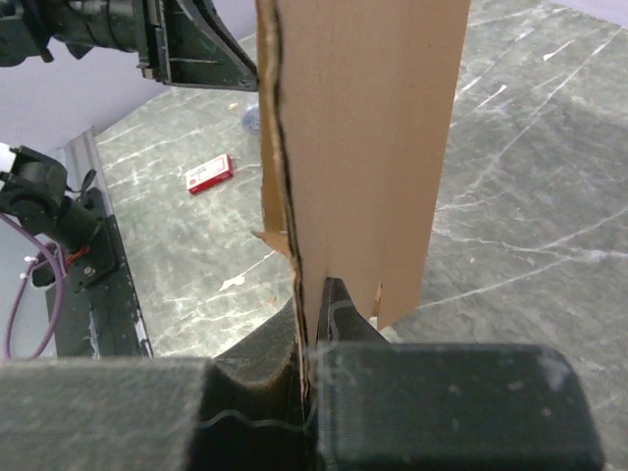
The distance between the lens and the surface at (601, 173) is 0.416 m.
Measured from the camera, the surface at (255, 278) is 0.510 m away.
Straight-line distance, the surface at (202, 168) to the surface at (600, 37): 0.563 m.
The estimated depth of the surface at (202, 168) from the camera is 0.641 m.
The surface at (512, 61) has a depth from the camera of 0.546 m.
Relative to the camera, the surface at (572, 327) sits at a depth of 0.353 m.
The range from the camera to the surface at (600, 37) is 0.511 m.
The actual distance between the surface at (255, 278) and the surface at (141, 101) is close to 0.552 m.
